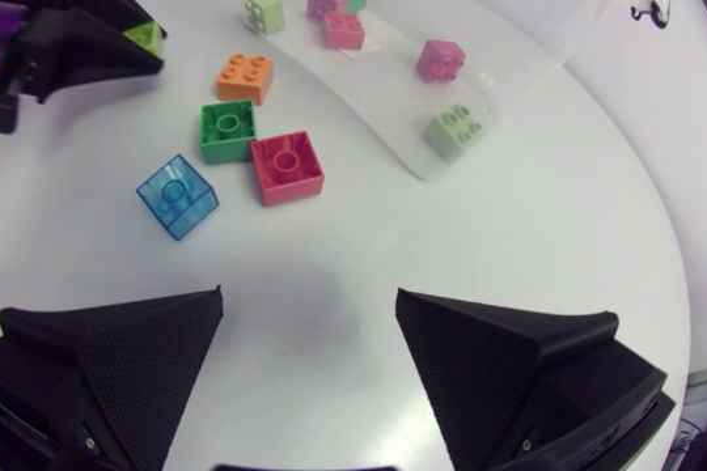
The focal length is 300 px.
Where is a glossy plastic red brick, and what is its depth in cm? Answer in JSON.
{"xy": [288, 170], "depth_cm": 14.9}
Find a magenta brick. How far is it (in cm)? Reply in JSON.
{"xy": [443, 56], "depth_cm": 19.5}
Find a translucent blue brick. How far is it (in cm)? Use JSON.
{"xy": [177, 195], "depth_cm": 14.0}
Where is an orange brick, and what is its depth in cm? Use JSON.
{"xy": [244, 80], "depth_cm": 17.7}
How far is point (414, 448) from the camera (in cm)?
11.8
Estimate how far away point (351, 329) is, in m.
0.142
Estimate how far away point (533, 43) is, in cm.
32.3
